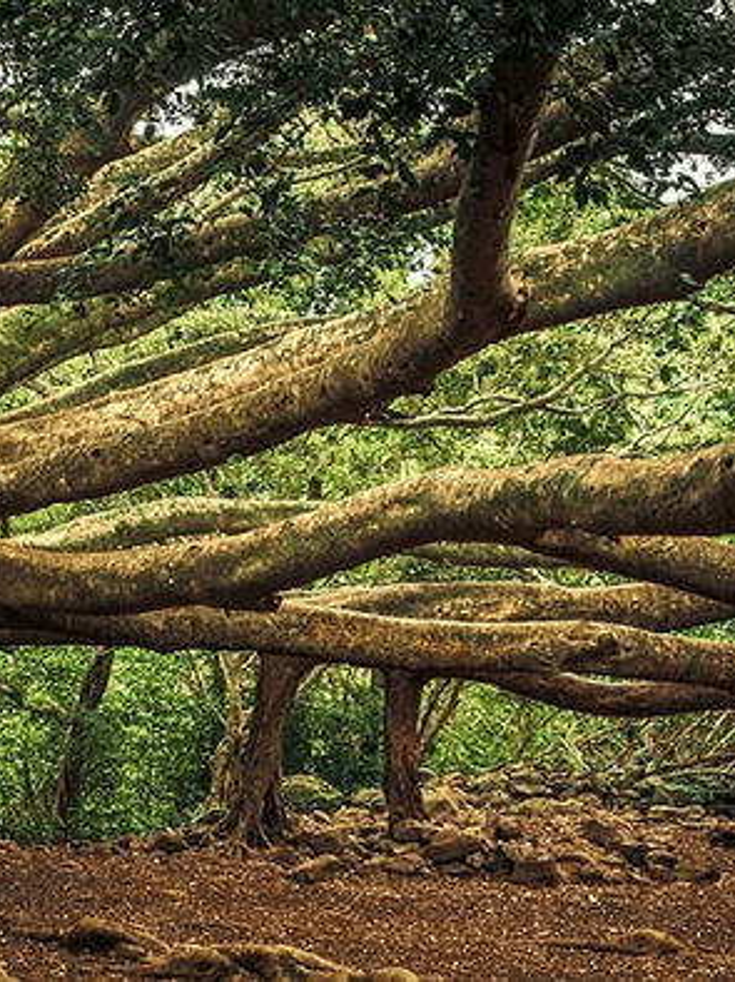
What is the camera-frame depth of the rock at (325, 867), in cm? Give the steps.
Opposite edges: (289, 878), (351, 860)
Physical span parallel to the image plane ≈ 37.2 cm
Span in the image = √((351 − 289)² + (878 − 860)²) = 65 px
Focal length ≈ 1930 px
Depth = focal length × physical span / span in the image = 1930 × 37.2 / 65 = 1104.6 cm
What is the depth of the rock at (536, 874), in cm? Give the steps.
Opposite edges: (510, 873), (561, 873)
Physical span parallel to the image plane ≈ 30.1 cm
Span in the image = 561 − 510 = 51 px
Depth = focal length × physical span / span in the image = 1930 × 30.1 / 51 = 1139.1 cm
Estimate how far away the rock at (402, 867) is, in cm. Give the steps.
Opposite edges: (375, 865), (429, 867)
Physical span parallel to the image plane ≈ 32.4 cm
Span in the image = √((429 − 375)² + (867 − 865)²) = 54 px
Depth = focal length × physical span / span in the image = 1930 × 32.4 / 54 = 1158.0 cm
